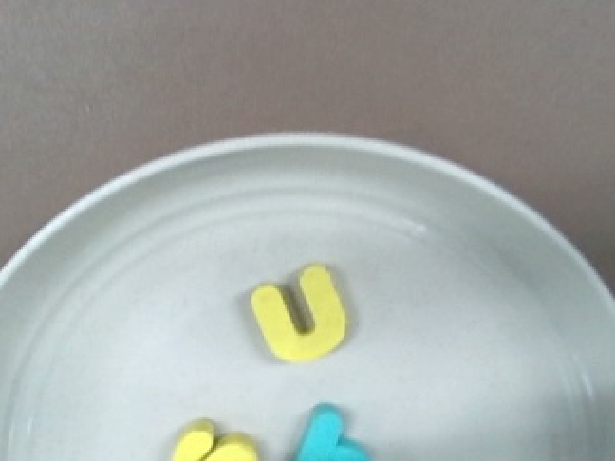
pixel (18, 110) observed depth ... 0.20 metres.
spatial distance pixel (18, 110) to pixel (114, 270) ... 0.05 metres.
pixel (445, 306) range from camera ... 0.21 metres.
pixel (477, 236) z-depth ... 0.20 metres.
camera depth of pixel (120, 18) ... 0.20 metres.
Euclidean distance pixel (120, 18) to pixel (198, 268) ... 0.07 metres.
